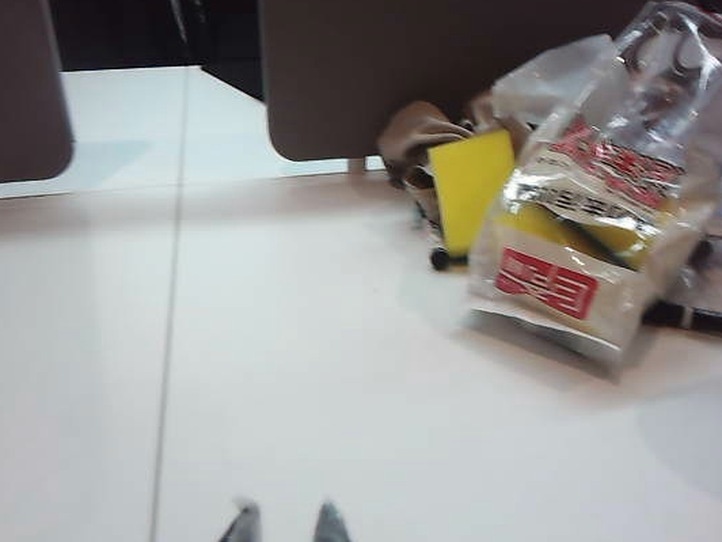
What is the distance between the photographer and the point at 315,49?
0.627 m

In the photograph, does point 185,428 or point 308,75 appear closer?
point 185,428

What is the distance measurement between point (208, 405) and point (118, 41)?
7.907 feet

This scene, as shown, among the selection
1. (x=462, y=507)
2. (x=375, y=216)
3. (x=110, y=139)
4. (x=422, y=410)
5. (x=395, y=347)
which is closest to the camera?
(x=462, y=507)

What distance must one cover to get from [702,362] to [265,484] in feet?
0.944

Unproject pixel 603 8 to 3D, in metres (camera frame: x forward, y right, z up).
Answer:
(0.653, 0.253, 0.273)

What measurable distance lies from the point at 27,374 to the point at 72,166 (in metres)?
0.429

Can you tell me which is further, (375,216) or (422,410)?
(375,216)

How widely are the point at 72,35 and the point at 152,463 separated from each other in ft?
7.965

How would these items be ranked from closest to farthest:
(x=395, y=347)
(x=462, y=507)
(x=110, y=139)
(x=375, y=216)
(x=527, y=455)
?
1. (x=462, y=507)
2. (x=527, y=455)
3. (x=395, y=347)
4. (x=375, y=216)
5. (x=110, y=139)

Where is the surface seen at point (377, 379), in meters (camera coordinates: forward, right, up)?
(0.383, 0.011, -0.067)

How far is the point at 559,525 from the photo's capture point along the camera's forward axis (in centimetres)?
28.9

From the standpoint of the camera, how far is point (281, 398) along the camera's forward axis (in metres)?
0.366

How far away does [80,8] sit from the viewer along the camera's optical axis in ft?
7.512

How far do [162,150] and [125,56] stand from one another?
74.53 inches

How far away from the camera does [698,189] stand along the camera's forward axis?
42.7 centimetres

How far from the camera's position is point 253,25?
2710 mm

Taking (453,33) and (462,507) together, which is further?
(453,33)

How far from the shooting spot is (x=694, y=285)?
1.601 ft

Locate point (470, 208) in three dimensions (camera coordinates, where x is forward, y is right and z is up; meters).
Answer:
(0.513, 0.091, 0.052)

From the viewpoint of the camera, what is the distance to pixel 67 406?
0.358 metres

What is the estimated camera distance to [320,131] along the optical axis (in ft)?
2.217

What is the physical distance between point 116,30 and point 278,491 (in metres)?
2.487
